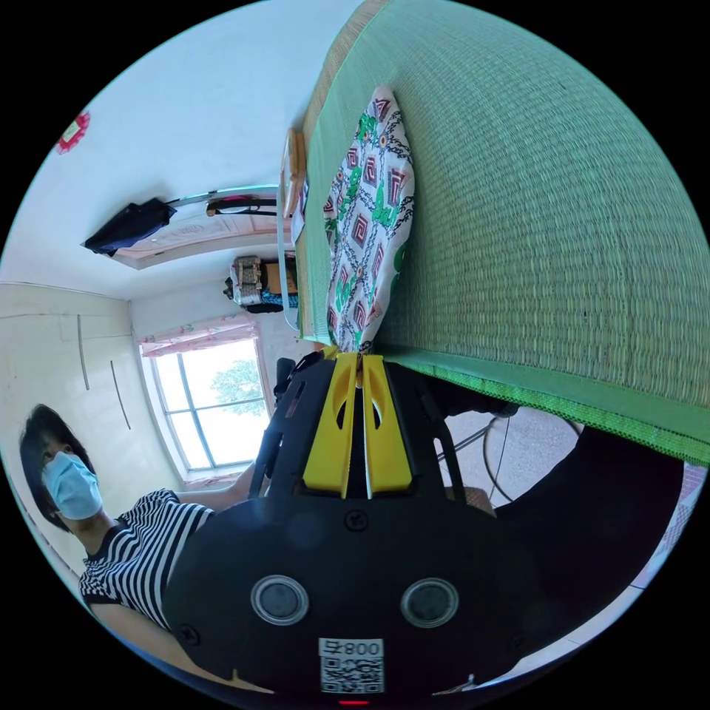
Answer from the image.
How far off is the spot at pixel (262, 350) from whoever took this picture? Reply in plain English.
Its depth is about 3.48 m.

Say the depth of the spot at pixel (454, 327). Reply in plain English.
0.20 m from the camera.

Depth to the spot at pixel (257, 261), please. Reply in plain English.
Its depth is about 2.49 m.

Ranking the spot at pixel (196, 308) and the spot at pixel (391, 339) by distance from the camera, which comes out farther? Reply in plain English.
That's the spot at pixel (196, 308).

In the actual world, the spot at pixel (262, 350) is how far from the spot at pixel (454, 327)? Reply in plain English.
Looks like 3.74 m.

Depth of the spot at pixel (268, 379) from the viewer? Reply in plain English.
Somewhere near 3.58 m.

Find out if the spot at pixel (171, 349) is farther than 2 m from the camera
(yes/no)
Yes.

